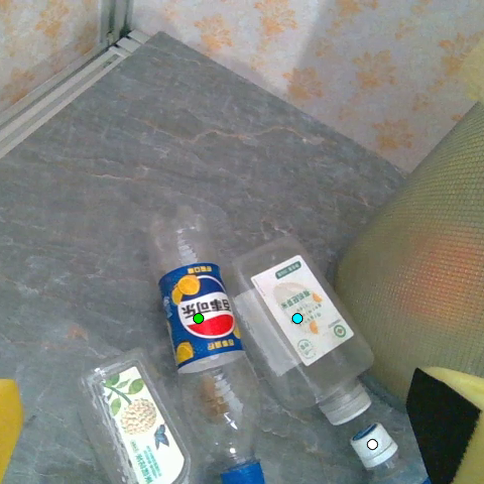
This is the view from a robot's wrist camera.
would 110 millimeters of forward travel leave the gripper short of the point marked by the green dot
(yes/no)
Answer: yes
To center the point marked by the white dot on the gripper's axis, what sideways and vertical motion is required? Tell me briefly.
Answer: Just 127 millimeters right and 208 millimeters down.
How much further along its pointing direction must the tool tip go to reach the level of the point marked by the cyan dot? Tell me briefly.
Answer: Looks like 213 millimeters.
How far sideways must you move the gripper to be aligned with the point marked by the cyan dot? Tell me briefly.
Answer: Just about 73 millimeters right.
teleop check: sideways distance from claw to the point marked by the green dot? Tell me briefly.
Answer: Approximately 12 millimeters left.
